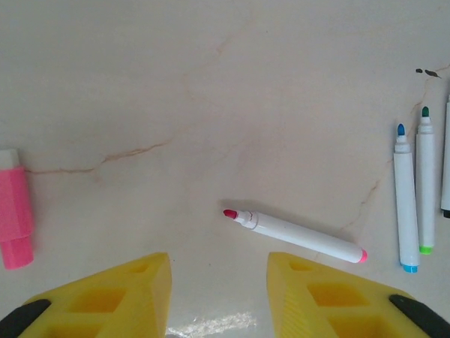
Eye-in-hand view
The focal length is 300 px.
**Question:** how much do i slide the jaws over and up or down so they're lined up on the loose pink pen cap at (x=6, y=206)
[centimeters] Reply in plain English.
**Answer:** About 7.2 centimetres left and 1.4 centimetres up.

**Question:** The uncapped pink pen at (x=296, y=235) sits on which side of the fingers, left or right? Reply in plain English.
**Answer:** Easy: right.

**Question:** How far must I push the gripper forward so the fingertips line up with the loose pink pen cap at (x=6, y=206) in centimeters? Reply in plain English.
**Answer:** Approximately 1.2 centimetres.

**Question:** Would a 8 centimetres advance of the TCP along its approach vector fall short of the uncapped pink pen at (x=296, y=235)? Answer yes or no.
**Answer:** no

